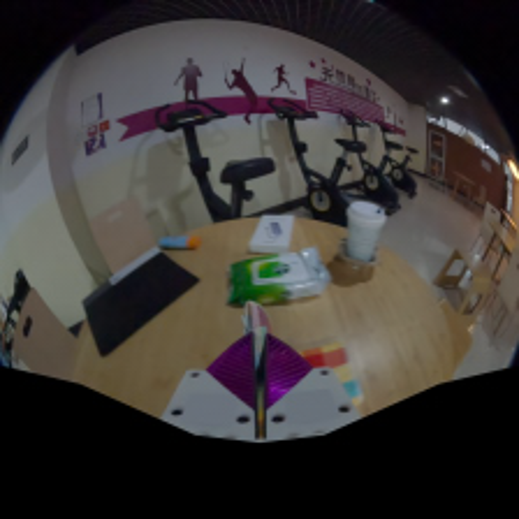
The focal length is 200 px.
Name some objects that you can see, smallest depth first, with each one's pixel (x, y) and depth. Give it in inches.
colorful sticky notes: [332, 355]; 10.8 in
white paper cup: [364, 221]; 14.8 in
black folder: [114, 313]; 15.5 in
green wet wipes pack: [269, 279]; 16.3 in
white box: [274, 232]; 23.0 in
black exercise bike: [235, 174]; 35.1 in
wooden chair: [121, 232]; 41.3 in
black exercise bike: [327, 200]; 74.3 in
black exercise bike: [376, 186]; 100.2 in
black exercise bike: [399, 172]; 121.8 in

